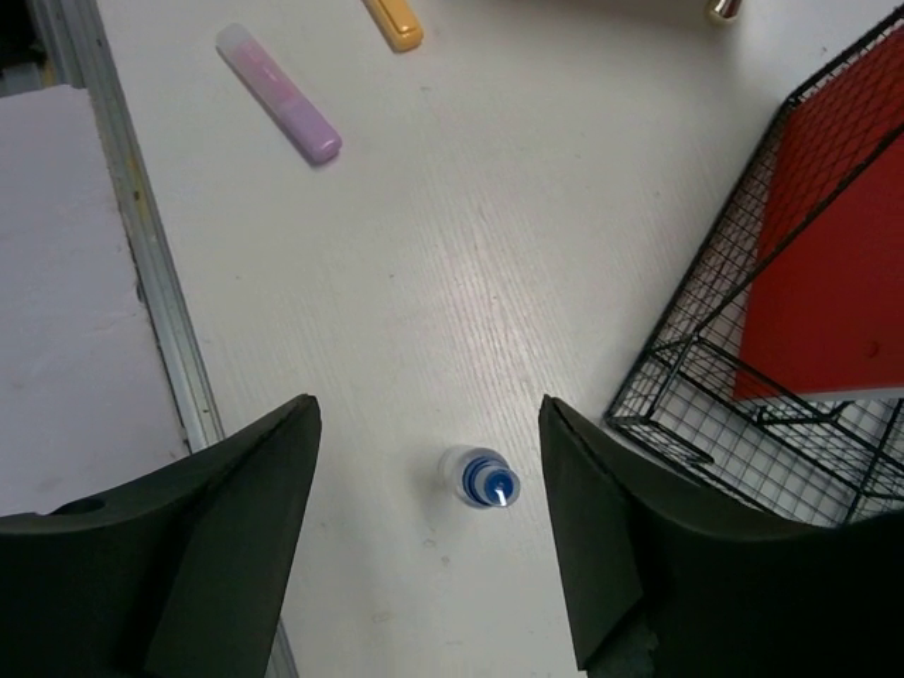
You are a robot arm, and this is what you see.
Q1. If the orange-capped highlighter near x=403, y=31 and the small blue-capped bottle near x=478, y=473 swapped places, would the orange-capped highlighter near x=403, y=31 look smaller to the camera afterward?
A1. no

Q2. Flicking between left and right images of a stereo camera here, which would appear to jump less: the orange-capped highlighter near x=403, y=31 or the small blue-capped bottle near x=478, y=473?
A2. the orange-capped highlighter

